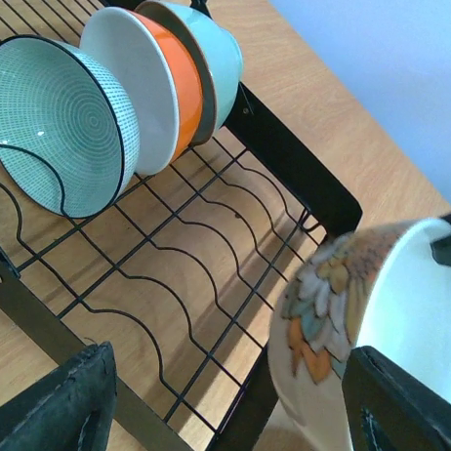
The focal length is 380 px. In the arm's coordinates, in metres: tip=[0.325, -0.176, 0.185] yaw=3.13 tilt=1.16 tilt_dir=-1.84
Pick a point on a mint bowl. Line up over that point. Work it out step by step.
Mint bowl: at (216, 59)
Spot straight below the gripper: (74, 443)
Gap right in the picture ≈ 0.019 m
Gap up in the picture ≈ 0.248 m
Picture right, in the arm's axes = (cos(yaw), sin(yaw)) = (cos(3.13), sin(3.13)) = (-1.000, 0.012)
Picture up, in the arm's axes = (-sin(yaw), cos(yaw)) = (-0.012, -1.000)
Move = gap right × picture right + gap up × picture up = 0.019 × (-1.000, 0.012) + 0.248 × (-0.012, -1.000) = (-0.022, -0.248) m
Target = tip + move = (0.325, -0.176) + (-0.022, -0.248) = (0.303, -0.424) m
Distance to move = √((-0.022)² + (-0.248)²) = 0.249 m
Lined up before moving (within 0.02 m)? 0.249 ≥ 0.02, so no
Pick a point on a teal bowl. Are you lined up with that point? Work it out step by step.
Teal bowl: at (54, 126)
Spot straight below the gripper: (74, 443)
Gap right in the picture ≈ -0.070 m
Gap up in the picture ≈ 0.187 m
Picture right, in the arm's axes = (cos(yaw), sin(yaw)) = (cos(3.13), sin(3.13)) = (-1.000, 0.012)
Picture up, in the arm's axes = (-sin(yaw), cos(yaw)) = (-0.012, -1.000)
Move = gap right × picture right + gap up × picture up = -0.070 × (-1.000, 0.012) + 0.187 × (-0.012, -1.000) = (0.068, -0.188) m
Target = tip + move = (0.325, -0.176) + (0.068, -0.188) = (0.393, -0.364) m
Distance to move = √(0.068² + (-0.188)²) = 0.200 m
Lined up (within 0.02 m)? 0.200 ≥ 0.02, so no
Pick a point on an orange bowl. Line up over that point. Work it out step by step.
Orange bowl: at (173, 93)
Spot straight below the gripper: (74, 443)
Gap right in the picture ≈ -0.008 m (measured in the arm's xy plane; from this camera angle, the point appears right of the landing spot)
Gap up in the picture ≈ 0.187 m
Picture right, in the arm's axes = (cos(yaw), sin(yaw)) = (cos(3.13), sin(3.13)) = (-1.000, 0.012)
Picture up, in the arm's axes = (-sin(yaw), cos(yaw)) = (-0.012, -1.000)
Move = gap right × picture right + gap up × picture up = -0.008 × (-1.000, 0.012) + 0.187 × (-0.012, -1.000) = (0.006, -0.187) m
Target = tip + move = (0.325, -0.176) + (0.006, -0.187) = (0.331, -0.363) m
Distance to move = √(0.006² + (-0.187)²) = 0.187 m
Lined up before moving (within 0.02 m)? 0.187 ≥ 0.02, so no
